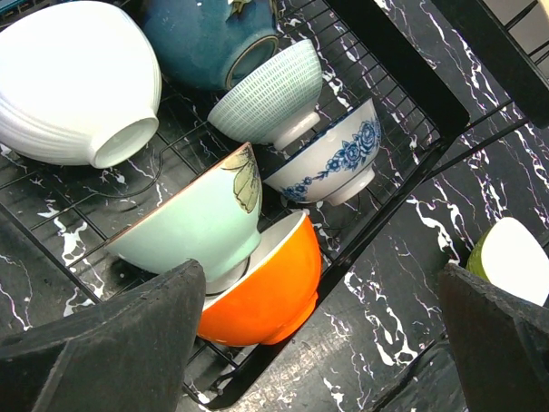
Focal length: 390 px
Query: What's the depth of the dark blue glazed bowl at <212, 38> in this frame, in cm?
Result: 28.9 cm
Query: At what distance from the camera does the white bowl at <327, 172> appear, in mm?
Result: 302 mm
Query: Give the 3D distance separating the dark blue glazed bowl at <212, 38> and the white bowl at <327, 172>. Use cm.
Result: 13.0 cm
